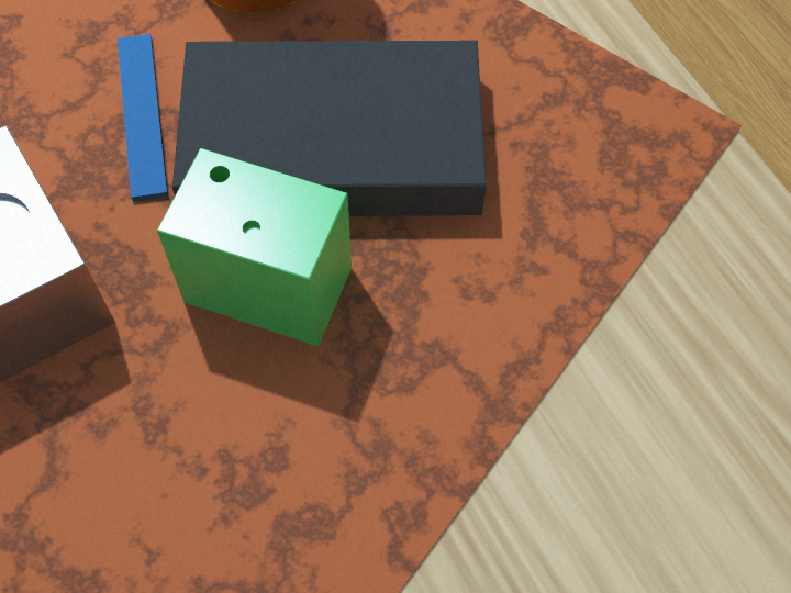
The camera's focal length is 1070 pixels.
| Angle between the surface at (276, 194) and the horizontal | 0° |
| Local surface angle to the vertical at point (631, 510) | 90° |
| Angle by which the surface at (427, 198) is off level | 90° |
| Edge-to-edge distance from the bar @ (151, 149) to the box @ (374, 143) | 0.7 cm |
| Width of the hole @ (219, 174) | 0.8 cm |
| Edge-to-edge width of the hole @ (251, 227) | 0.7 cm |
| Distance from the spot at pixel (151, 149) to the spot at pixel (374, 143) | 10.8 cm |
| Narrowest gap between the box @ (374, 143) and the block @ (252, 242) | 0.4 cm |
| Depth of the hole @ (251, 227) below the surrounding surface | 0.3 cm |
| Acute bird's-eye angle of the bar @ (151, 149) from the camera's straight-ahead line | 12° |
